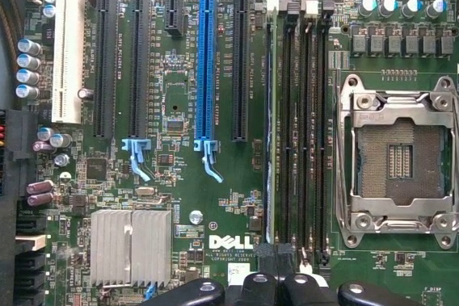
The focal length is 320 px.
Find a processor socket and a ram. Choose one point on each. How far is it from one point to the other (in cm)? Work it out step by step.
Processor socket: pixel (402, 160), depth ≈ 19.0 cm
Ram: pixel (270, 123), depth ≈ 17.9 cm
Offset across the image ≈ 8.2 cm
Depth offset = 19.0 − 17.9 = 1.1 cm
Distance = √(offset across the image² + depth offset²) = √(8.2² + 1.1²) = 8.3 cm
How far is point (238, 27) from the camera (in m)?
0.189
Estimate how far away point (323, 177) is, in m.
0.188
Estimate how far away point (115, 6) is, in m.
0.194
